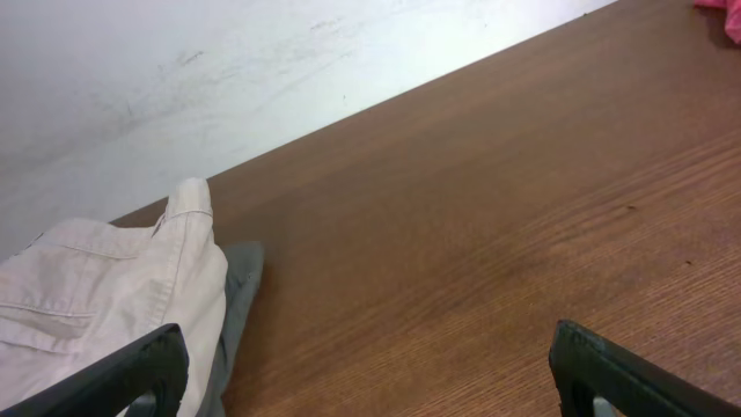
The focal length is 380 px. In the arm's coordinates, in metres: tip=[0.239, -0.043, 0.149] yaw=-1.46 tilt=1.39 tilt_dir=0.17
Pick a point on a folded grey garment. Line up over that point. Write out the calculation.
Folded grey garment: pixel (237, 289)
Spot straight below the gripper: below the picture
Error right in the picture ~ -0.170 m
Error up in the picture ~ 0.174 m
Picture right, in the arm's axes = (cos(yaw), sin(yaw)) = (cos(-1.46), sin(-1.46)) = (0.111, -0.994)
Picture up, in the arm's axes = (-sin(yaw), cos(yaw)) = (0.994, 0.111)
Move = error right * picture right + error up * picture up = -0.170 * (0.111, -0.994) + 0.174 * (0.994, 0.111) = (0.154, 0.188) m
New position = tip + move = (0.239, -0.043) + (0.154, 0.188) = (0.393, 0.145) m
Length of the move = sqrt(0.154**2 + 0.188**2) = 0.243 m
Lined up before the move (within 0.02 m)? 0.243 >= 0.02, so no
